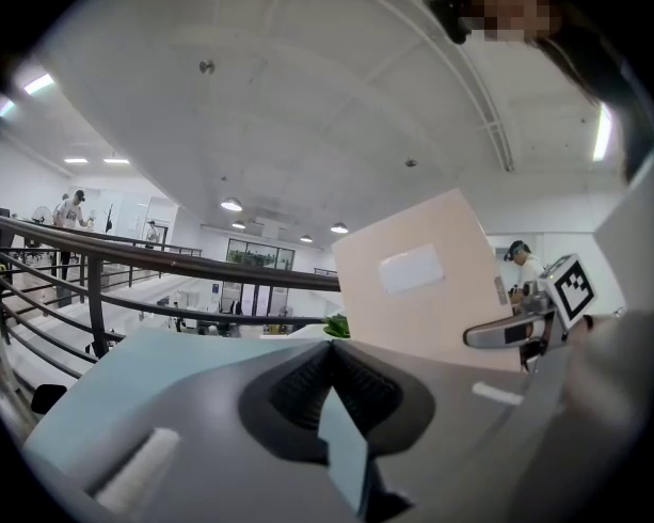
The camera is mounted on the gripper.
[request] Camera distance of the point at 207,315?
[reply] 54.5 cm.
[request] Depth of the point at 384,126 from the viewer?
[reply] 216.8 cm.
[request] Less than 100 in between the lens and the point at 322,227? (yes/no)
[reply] No.
